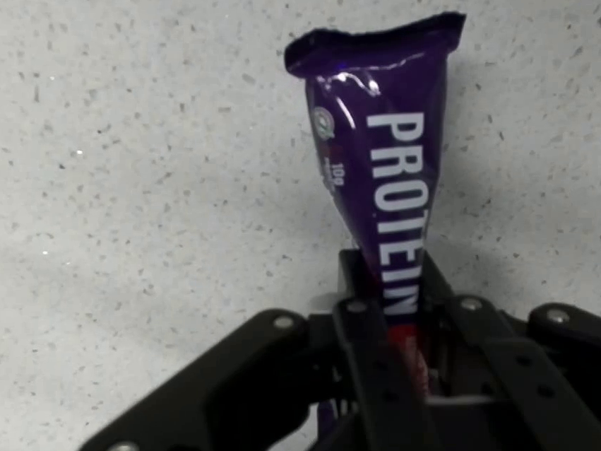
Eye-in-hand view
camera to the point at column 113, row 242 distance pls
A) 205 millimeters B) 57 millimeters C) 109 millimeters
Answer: A
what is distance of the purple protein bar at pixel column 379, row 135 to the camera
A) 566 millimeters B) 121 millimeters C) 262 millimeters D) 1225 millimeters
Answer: B
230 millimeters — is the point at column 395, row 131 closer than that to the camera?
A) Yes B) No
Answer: A
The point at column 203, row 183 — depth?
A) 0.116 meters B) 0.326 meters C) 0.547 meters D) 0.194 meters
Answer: D
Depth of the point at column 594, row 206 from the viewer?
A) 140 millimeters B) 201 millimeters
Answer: B
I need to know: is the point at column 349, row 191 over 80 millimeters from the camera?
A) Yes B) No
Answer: A
